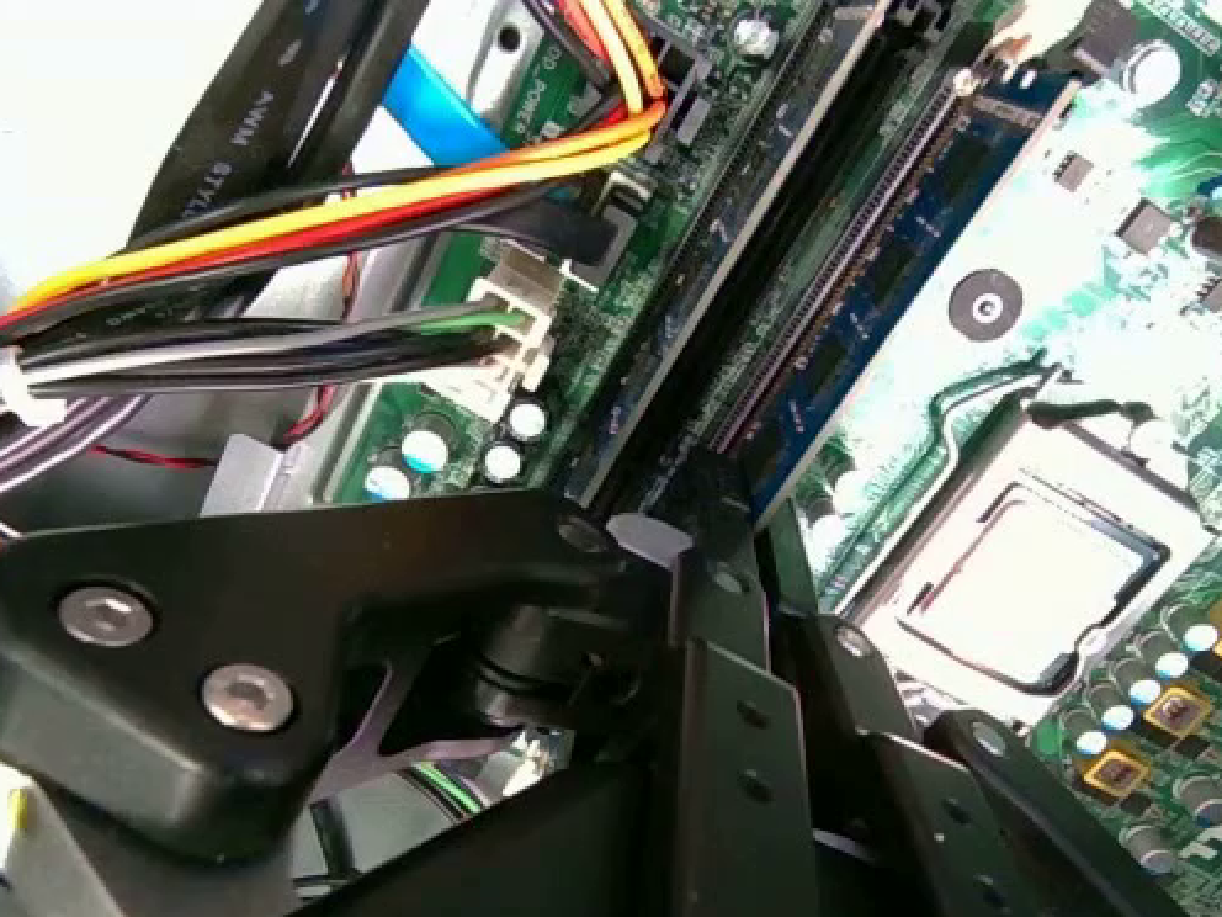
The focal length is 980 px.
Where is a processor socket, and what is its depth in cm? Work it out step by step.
Pixel: (1055, 541)
Endpoints: (918, 682), (1123, 455)
Span in the image = √((1123 − 918)² + (682 − 455)²) = 306 px
Physical span ≈ 5.5 cm
Depth = focal length × physical span / span in the image = 980 × 5.5 / 306 = 17.6 cm
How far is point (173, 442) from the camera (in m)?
0.186
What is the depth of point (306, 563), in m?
0.088
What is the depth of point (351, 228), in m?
0.105
